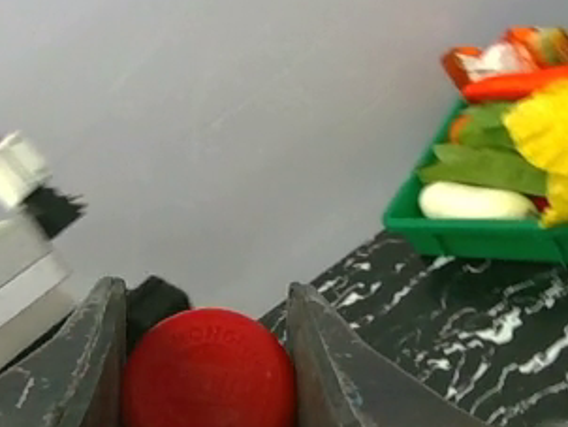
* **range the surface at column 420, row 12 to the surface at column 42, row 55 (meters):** 0.418
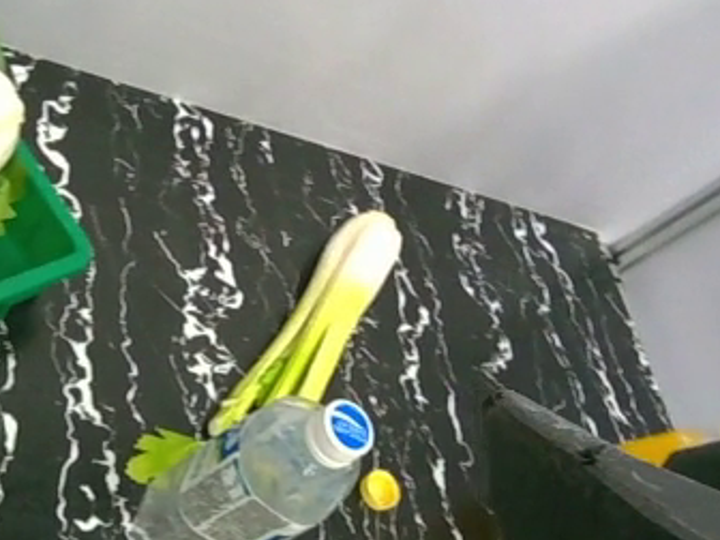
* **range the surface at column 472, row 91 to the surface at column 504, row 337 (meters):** 0.251
